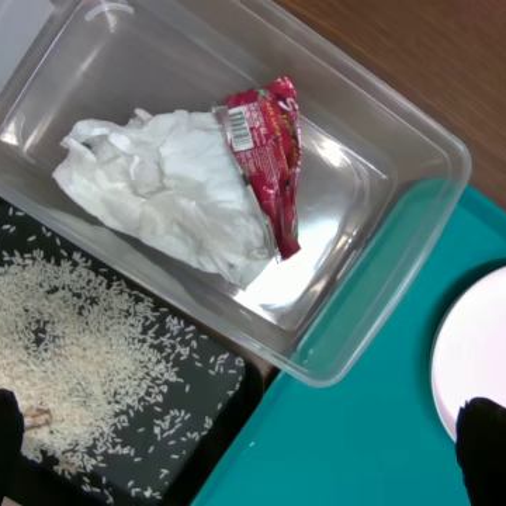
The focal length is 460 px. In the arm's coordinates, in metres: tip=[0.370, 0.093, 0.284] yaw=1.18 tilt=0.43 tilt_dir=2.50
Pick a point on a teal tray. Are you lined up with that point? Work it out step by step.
Teal tray: at (345, 443)
Where the gripper would land: (201, 283)
Gap right in the image: about 0.127 m
Gap up in the image: about -0.142 m
Image right, in the arm's axes = (cos(yaw), sin(yaw)) = (cos(1.18), sin(1.18)) = (0.381, 0.925)
Image up, in the arm's axes = (-sin(yaw), cos(yaw)) = (-0.925, 0.381)
Move = gap right * image right + gap up * image up = 0.127 * (0.381, 0.925) + (-0.142) * (-0.925, 0.381) = (0.180, 0.063) m
Goal = tip + move = (0.370, 0.093) + (0.180, 0.063) = (0.550, 0.156) m
Length of the move = sqrt(0.180^2 + 0.063^2) = 0.191 m
Lined up (within 0.02 m)? 0.191 >= 0.02, so no
